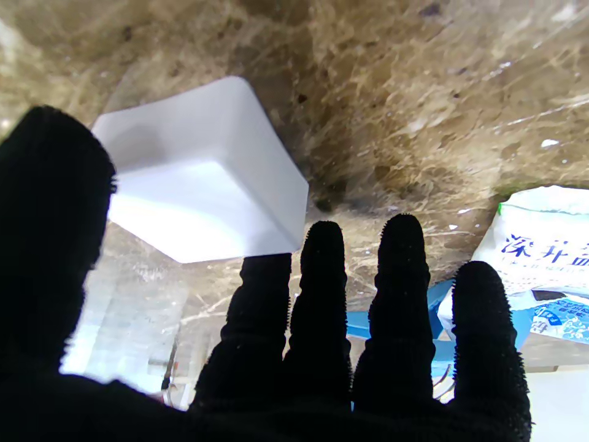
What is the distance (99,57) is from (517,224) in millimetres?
155

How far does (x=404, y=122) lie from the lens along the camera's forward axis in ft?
0.352

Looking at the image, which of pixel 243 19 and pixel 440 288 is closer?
pixel 243 19

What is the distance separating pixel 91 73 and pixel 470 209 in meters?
0.148

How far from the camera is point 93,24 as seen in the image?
8.8 cm

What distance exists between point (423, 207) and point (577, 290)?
8.8 cm

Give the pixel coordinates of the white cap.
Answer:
(202, 178)

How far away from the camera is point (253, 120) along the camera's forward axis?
0.329ft

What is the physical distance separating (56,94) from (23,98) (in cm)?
1.3

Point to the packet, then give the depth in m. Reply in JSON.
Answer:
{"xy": [581, 252], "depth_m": 0.132}

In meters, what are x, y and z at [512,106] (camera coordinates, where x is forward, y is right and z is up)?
(0.099, 0.065, 0.034)

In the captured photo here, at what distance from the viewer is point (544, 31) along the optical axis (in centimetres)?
8.0

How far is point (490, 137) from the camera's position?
10.9 cm

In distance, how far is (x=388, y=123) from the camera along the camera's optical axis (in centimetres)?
10.8

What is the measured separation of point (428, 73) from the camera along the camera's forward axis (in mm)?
93

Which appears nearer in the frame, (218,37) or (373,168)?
(218,37)

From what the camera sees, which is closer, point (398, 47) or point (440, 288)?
point (398, 47)

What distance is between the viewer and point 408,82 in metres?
0.095

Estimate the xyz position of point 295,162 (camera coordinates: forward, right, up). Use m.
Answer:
(0.126, 0.000, 0.022)
